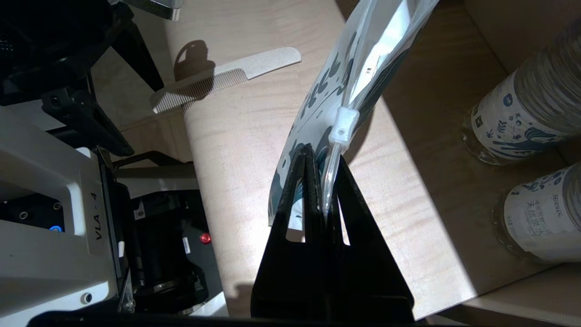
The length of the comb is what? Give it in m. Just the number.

0.169

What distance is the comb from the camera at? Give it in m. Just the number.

0.320

